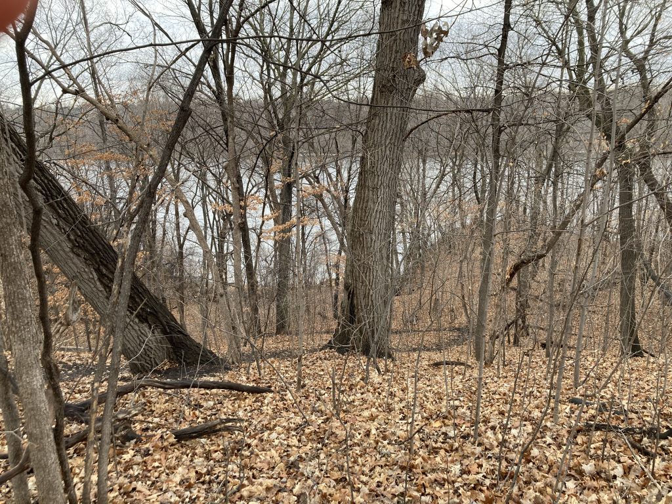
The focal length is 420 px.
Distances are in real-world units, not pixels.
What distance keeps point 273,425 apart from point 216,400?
0.94 m

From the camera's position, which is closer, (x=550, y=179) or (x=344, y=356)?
(x=550, y=179)

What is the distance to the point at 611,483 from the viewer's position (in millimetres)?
2783

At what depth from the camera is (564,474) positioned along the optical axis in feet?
9.04

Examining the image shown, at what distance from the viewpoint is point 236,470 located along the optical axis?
3.15m

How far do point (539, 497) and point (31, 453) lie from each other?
2.83 meters

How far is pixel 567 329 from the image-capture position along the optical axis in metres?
3.25

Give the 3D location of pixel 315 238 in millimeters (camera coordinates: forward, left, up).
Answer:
(14445, 688, 463)

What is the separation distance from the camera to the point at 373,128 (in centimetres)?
647

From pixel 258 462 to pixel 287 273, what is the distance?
9.00 m

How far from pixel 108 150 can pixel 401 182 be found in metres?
8.20

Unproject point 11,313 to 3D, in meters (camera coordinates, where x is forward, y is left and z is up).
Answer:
(1.58, 1.22, -0.23)

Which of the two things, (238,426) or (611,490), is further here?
(238,426)

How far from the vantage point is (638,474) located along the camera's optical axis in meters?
2.92

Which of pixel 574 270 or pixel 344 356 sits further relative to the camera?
pixel 344 356

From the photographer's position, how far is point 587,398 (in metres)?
4.27

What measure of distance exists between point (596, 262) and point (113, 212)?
12.3 m

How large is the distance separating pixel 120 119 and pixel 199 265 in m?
12.0

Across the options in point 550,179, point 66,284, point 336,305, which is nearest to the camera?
point 550,179

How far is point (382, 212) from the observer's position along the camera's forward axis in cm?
652

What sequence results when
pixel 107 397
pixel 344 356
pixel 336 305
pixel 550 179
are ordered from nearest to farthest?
pixel 107 397, pixel 550 179, pixel 344 356, pixel 336 305

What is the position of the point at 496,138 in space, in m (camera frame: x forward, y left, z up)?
(6.03, -2.30, 1.62)

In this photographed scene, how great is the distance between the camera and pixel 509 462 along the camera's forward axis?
10.3ft
